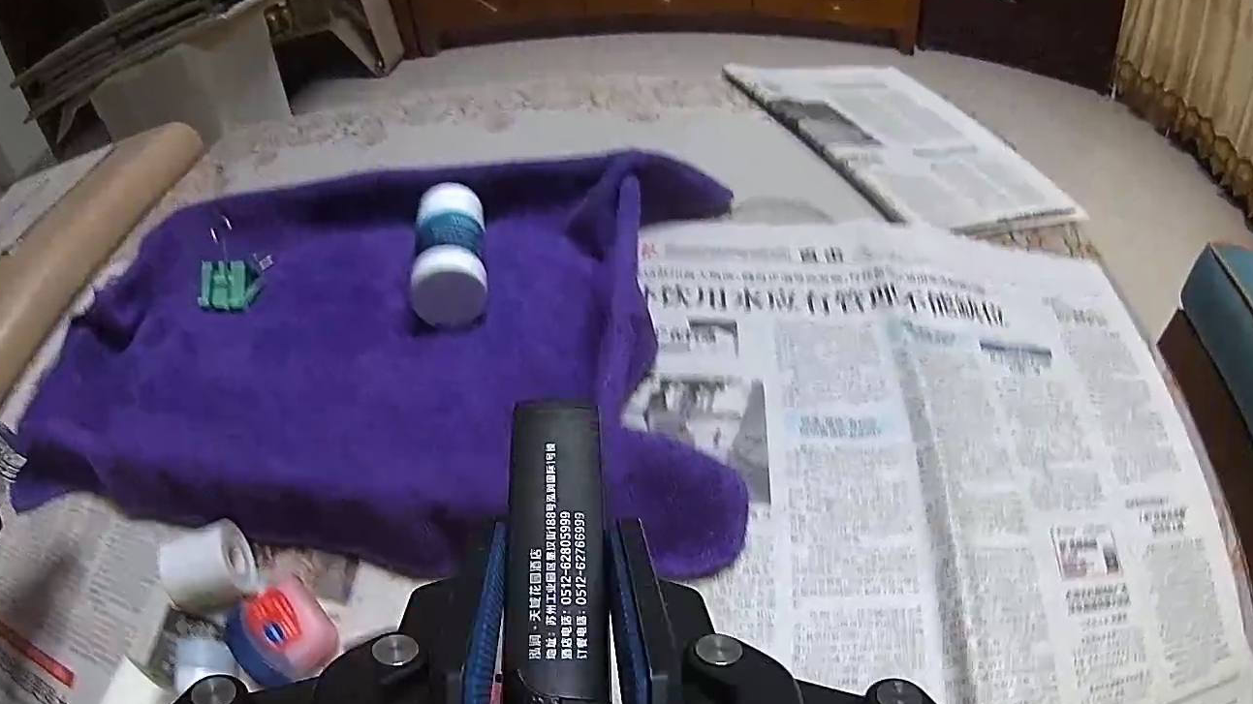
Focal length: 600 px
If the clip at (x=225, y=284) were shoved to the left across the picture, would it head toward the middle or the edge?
the edge
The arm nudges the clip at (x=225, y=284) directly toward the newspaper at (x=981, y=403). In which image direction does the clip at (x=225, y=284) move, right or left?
right
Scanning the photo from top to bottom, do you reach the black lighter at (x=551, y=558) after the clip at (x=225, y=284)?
yes
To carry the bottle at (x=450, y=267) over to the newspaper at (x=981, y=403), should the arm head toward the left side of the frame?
no
